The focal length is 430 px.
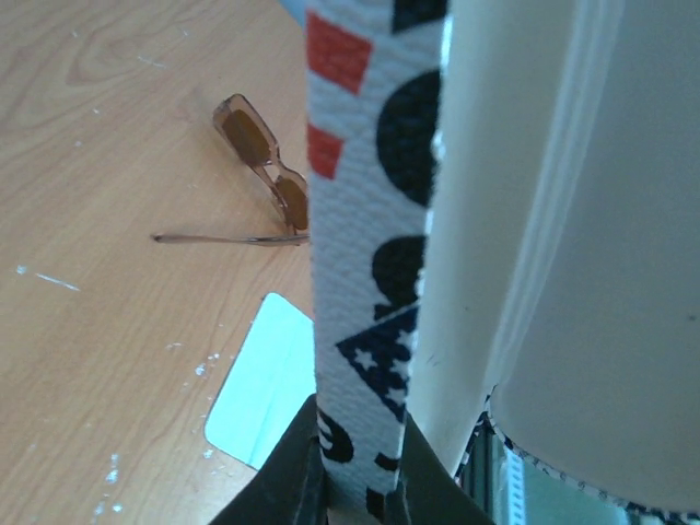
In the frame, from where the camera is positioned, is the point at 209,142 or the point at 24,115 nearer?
the point at 24,115

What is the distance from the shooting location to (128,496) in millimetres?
243

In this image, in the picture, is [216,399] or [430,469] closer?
[430,469]

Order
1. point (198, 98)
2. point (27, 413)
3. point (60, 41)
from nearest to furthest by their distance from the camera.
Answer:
point (27, 413), point (60, 41), point (198, 98)

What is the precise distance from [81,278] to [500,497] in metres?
0.494

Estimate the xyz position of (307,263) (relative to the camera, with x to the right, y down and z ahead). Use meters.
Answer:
(-0.038, -0.001, 0.420)

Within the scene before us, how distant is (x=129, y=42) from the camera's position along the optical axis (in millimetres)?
364

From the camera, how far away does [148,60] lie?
37.1cm

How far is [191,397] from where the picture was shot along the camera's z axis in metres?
0.290

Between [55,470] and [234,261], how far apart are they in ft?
0.606

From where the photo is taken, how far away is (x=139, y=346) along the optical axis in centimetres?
27.8

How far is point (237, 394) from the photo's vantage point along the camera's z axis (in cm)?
31.5

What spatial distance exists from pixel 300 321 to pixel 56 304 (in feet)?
0.617

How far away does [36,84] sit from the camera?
0.293 metres

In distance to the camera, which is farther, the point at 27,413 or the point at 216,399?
the point at 216,399

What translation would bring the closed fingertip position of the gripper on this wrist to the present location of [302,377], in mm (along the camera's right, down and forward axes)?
(-39, 62, 268)

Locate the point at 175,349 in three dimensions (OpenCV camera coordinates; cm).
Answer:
(-11.8, 5.9, 29.4)

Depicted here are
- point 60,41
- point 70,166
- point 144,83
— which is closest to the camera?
point 70,166

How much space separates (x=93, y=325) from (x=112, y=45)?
23.9 cm

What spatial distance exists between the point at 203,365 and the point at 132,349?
5.0 cm

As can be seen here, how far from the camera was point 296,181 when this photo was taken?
0.389m

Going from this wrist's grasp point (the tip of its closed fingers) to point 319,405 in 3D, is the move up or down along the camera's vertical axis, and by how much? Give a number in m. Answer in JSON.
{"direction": "up", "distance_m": 0.017}

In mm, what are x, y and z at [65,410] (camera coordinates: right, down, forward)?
(-157, 82, 236)

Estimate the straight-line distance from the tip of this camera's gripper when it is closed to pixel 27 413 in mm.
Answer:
218

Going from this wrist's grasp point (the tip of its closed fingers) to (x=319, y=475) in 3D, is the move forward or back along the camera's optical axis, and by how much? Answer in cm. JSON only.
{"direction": "back", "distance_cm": 2.9}

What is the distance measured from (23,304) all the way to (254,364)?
0.156m

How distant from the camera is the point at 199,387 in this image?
0.296 metres
